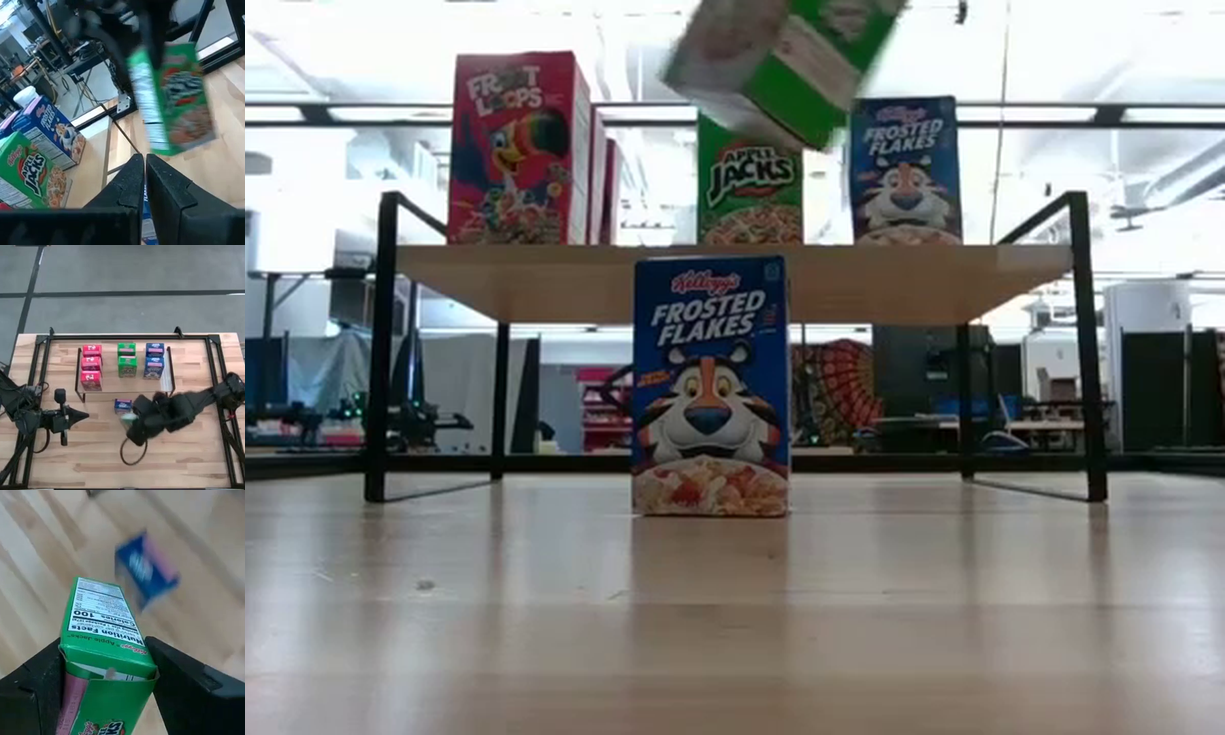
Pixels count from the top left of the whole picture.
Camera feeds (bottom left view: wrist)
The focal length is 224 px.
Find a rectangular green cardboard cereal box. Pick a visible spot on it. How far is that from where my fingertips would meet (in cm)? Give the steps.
Where the fingertips would meet: pixel (111, 650), depth ≈ 10.9 cm
Rectangular green cardboard cereal box: pixel (105, 637), depth ≈ 9.8 cm
Ahead = object depth − fingertip depth = 9.8 − 10.9 = -1.1 cm
Right of the fingertips ≈ -0.4 cm
Down from the fingertips ≈ -0.8 cm
Distance = √(ahead² + right² + down²) = √((-1.1)² + (-0.4)² + (-0.8)²) = 1.4 cm
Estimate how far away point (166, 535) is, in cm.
37.3
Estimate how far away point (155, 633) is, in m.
0.350
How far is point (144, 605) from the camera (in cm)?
27.3
